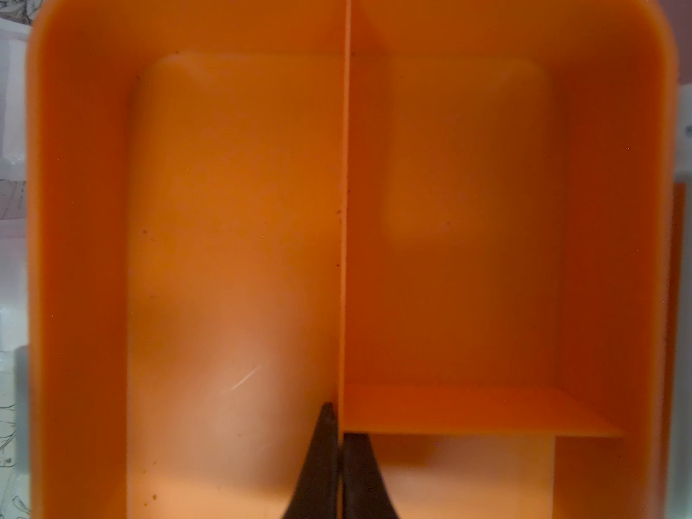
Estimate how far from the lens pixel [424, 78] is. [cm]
approx. 9.3 centimeters

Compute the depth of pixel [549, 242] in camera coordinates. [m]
approx. 0.095 meters

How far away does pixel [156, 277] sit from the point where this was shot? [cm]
approx. 9.6 centimeters

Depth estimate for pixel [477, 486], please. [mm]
approx. 106 millimeters

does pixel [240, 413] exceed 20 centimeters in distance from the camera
no

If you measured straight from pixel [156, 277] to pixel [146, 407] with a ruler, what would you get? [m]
approx. 0.043 meters

